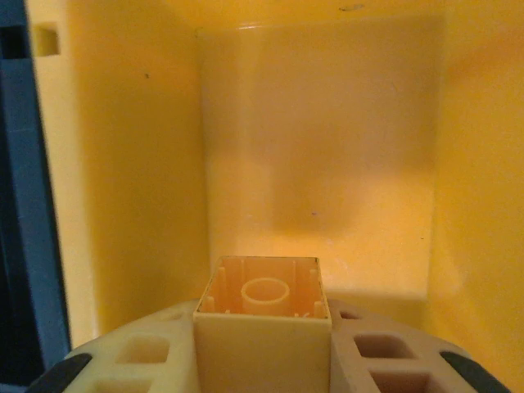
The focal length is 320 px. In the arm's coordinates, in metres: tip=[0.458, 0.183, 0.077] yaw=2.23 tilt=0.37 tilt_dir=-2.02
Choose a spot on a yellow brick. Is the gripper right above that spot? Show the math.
Yellow brick: at (262, 336)
Going straight down, the gripper lands at: (263, 318)
Gap right in the picture ~ 0.004 m
Gap up in the picture ~ 0.008 m (as if seen from straight overhead; perspective puts the point's pixel below the landing spot)
Picture right, in the arm's axes = (cos(yaw), sin(yaw)) = (cos(2.23), sin(2.23)) = (-0.612, 0.790)
Picture up, in the arm's axes = (-sin(yaw), cos(yaw)) = (-0.790, -0.612)
Move = gap right * picture right + gap up * picture up = 0.004 * (-0.612, 0.790) + 0.008 * (-0.790, -0.612) = (-0.009, -0.002) m
Target = tip + move = (0.458, 0.183) + (-0.009, -0.002) = (0.449, 0.181) m
Distance to move = sqrt((-0.009)**2 + (-0.002)**2) = 0.009 m
Lined up (within 0.02 m)? 0.009 < 0.02, so yes
